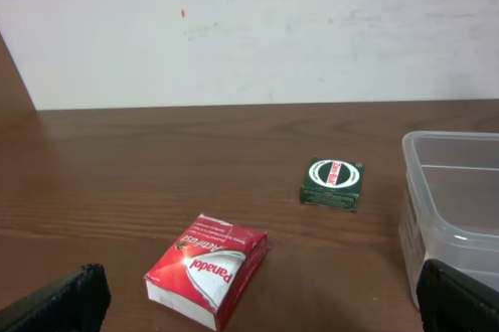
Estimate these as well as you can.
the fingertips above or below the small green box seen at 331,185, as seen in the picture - below
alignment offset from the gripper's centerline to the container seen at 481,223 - 8.9 in right, 4.9 in down
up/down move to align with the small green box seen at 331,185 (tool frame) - 4.1 in down
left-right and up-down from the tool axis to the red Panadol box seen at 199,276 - 1.7 in left, 4.7 in down
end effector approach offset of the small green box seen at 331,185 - 9.2 in
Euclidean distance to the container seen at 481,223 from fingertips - 12.6 in
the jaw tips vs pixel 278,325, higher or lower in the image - higher
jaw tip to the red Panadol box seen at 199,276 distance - 6.8 in
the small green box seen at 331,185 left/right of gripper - right
